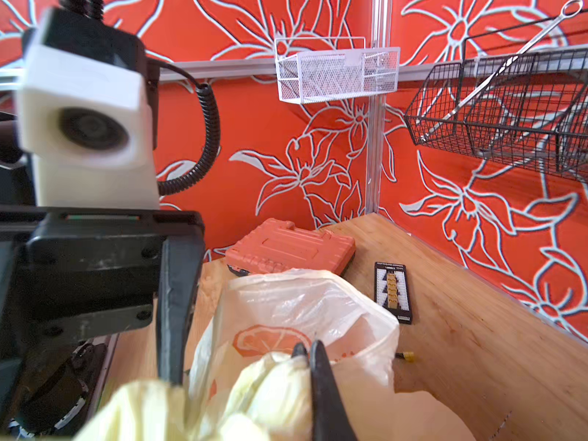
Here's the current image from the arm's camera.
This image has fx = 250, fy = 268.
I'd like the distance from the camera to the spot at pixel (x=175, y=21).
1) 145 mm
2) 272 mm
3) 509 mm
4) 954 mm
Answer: 3)
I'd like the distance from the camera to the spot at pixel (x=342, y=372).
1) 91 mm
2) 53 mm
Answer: 1)
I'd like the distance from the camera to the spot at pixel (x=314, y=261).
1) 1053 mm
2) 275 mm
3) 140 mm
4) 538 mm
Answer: 4)
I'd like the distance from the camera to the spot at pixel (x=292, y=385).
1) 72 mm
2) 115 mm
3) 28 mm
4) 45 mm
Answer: 1)
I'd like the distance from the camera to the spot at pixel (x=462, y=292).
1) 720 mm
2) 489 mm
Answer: 2)
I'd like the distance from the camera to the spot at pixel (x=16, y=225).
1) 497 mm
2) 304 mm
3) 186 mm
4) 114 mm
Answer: 4)
